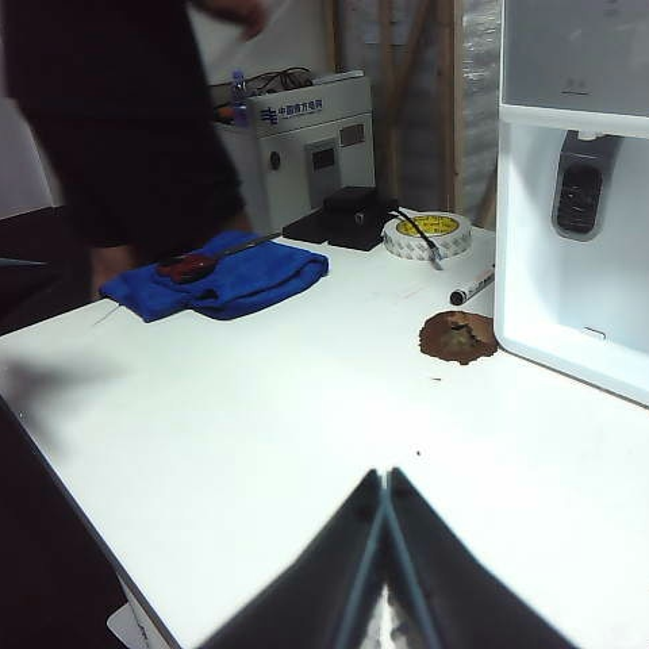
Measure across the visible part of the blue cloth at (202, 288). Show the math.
Actual span ≈ 24.5 cm
Edge pixels: (123, 304), (328, 264)
Span in the image = sqrt((328 - 123)^2 + (304 - 264)^2) = 209 px
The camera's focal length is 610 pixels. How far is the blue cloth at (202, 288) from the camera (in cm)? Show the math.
Distance from the camera = focal length * actual span / span in the image = 610 * 24.5 / 209 = 71.5 cm
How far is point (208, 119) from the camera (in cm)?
105.7
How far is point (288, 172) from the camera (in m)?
2.085
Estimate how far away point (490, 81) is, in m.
2.530
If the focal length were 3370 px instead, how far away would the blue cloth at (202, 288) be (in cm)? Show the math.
Distance from the camera = focal length * actual span / span in the image = 3370 * 24.5 / 209 = 395.0 cm
